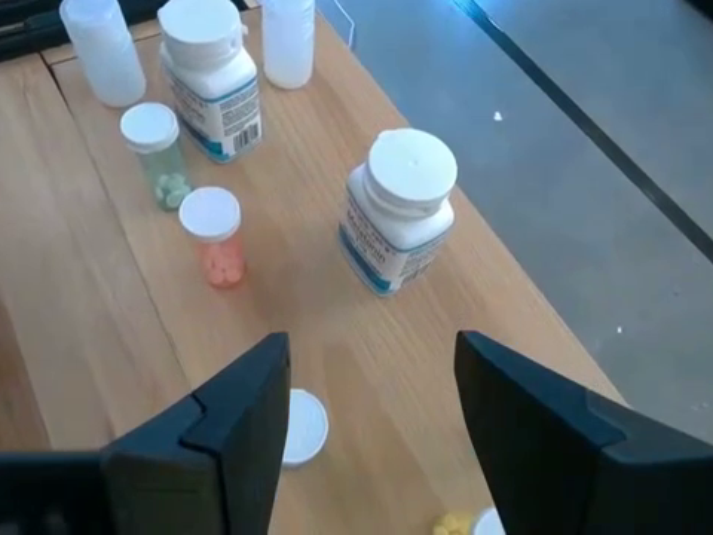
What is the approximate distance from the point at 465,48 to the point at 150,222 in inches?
73.61

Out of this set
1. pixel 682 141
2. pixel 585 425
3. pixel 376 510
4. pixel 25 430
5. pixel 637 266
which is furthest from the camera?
pixel 682 141

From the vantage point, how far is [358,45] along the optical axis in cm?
179.7

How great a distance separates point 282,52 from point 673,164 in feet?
6.09

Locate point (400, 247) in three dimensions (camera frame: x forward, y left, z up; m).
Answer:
(0.221, -0.020, 0.009)

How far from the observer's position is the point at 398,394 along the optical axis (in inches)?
9.80

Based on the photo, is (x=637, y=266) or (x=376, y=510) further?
(x=637, y=266)

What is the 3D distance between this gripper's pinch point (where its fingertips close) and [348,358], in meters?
0.15

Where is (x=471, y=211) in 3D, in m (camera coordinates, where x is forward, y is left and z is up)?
(0.307, -0.072, 0.035)

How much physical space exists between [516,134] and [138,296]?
1.57 m

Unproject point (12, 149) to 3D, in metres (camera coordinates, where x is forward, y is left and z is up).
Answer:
(0.450, 0.336, 0.115)

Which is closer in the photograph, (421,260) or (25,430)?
(421,260)

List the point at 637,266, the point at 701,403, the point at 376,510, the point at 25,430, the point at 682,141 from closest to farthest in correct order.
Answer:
the point at 376,510, the point at 25,430, the point at 701,403, the point at 637,266, the point at 682,141

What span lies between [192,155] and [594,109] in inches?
73.69

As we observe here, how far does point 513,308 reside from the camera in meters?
0.28

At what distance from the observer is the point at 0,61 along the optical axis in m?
0.50

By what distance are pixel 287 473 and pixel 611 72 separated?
215.7cm

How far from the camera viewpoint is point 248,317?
255 millimetres

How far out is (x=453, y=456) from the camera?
23.9 cm

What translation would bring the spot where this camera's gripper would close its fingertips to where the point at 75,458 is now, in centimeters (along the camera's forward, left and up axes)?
(-7.5, 2.6, 0.4)

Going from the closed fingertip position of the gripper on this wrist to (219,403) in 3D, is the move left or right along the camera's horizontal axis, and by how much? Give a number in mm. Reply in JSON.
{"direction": "left", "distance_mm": 26}

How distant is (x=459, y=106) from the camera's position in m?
1.72

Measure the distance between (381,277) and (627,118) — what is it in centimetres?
192.2

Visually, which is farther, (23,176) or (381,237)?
(23,176)

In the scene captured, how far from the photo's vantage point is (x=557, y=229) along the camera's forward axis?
1529 millimetres

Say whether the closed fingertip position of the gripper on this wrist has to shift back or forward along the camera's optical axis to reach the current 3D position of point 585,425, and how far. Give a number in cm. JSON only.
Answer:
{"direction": "back", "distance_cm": 4.4}

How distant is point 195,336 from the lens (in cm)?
24.6
